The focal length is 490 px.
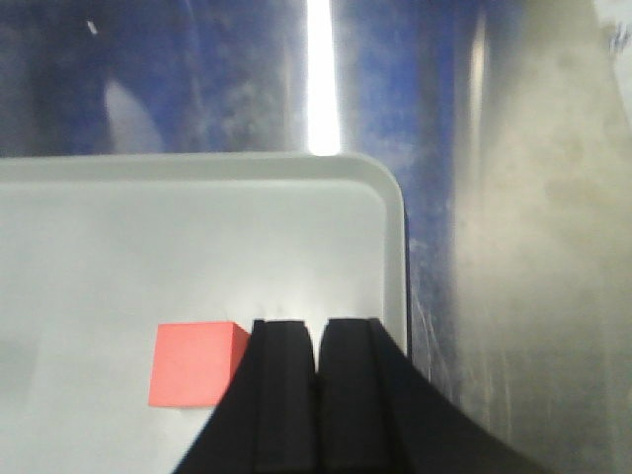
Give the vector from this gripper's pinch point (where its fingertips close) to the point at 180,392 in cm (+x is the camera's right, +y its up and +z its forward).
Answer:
(-5.7, -4.3, 8.6)

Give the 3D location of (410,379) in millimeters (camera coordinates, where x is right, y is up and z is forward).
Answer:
(17, -30, 91)

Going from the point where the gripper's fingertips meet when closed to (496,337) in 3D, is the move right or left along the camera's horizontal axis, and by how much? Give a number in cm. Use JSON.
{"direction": "right", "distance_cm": 8.7}

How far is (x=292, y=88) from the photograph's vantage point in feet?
1.051

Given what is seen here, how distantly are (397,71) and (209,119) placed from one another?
0.125 m

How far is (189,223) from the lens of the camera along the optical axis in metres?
0.281

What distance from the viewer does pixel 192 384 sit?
0.680ft

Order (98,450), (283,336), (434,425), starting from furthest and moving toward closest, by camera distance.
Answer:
(98,450) → (283,336) → (434,425)

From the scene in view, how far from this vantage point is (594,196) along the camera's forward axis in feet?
0.859

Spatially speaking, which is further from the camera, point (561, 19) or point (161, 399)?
point (561, 19)

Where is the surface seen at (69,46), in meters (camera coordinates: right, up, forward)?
(-0.183, 0.127, 0.364)

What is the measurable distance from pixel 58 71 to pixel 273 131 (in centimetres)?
17.3

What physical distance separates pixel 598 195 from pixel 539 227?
3.7 centimetres

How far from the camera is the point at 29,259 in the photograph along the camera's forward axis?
288 mm

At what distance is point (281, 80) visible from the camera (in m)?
0.324

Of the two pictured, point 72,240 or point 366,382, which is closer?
point 366,382

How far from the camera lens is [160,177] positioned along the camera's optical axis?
293 mm

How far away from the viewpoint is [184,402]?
0.671 ft

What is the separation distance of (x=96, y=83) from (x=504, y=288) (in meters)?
0.297

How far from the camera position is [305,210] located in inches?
10.78

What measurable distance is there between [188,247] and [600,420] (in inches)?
8.63

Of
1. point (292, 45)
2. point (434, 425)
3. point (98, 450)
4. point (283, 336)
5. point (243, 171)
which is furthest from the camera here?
point (292, 45)

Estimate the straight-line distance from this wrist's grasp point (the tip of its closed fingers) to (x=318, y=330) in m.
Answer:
0.127

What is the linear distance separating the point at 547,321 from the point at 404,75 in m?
0.169

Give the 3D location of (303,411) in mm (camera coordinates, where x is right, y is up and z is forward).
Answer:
(-2, -31, 80)

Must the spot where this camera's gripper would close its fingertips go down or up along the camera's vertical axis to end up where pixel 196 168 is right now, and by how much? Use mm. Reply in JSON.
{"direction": "up", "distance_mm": 60}

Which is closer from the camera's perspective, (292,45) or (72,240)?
(72,240)
